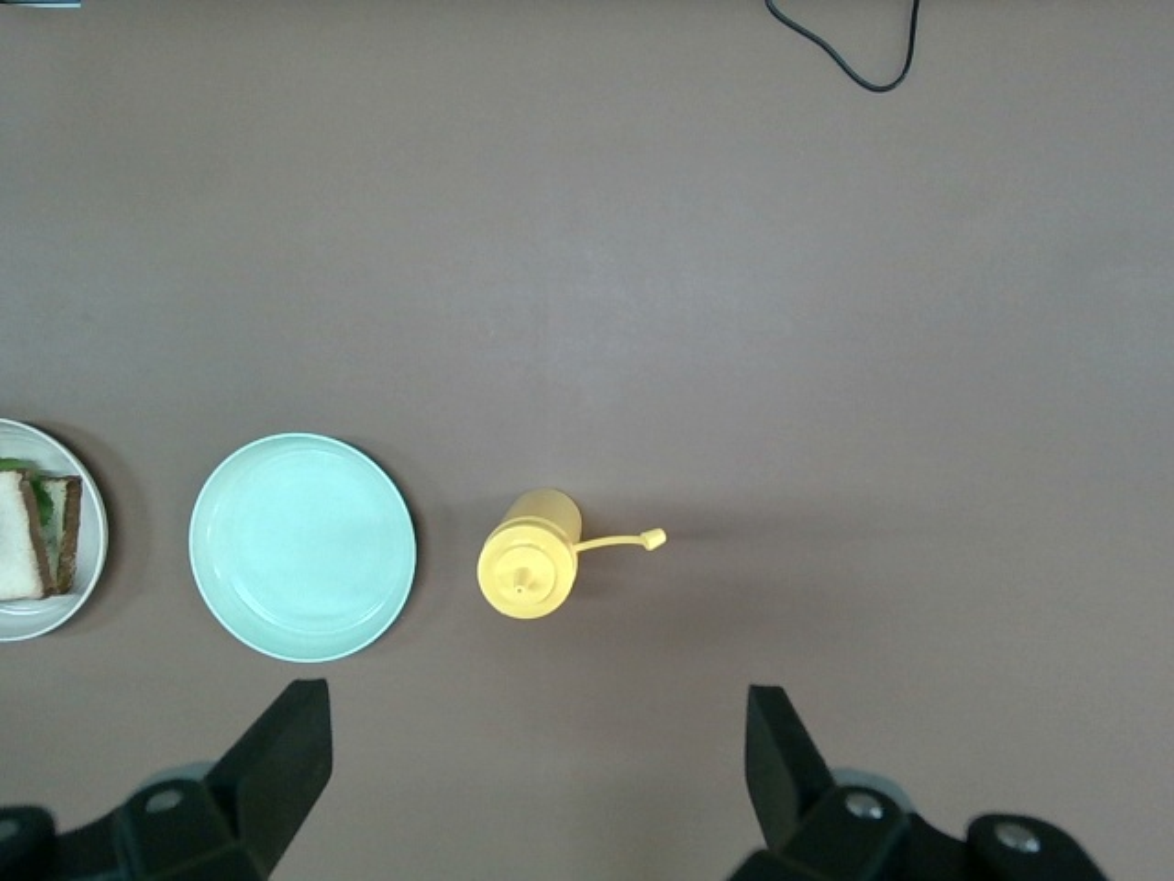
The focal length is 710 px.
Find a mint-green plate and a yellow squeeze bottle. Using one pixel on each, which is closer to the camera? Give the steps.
Mint-green plate: pixel (299, 540), depth ~ 62.0 cm
Yellow squeeze bottle: pixel (527, 564), depth ~ 43.8 cm
Comparison: 43.8 < 62.0
Closer: yellow squeeze bottle
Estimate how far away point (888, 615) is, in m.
0.602
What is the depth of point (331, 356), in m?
0.612
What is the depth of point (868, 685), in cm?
60.8
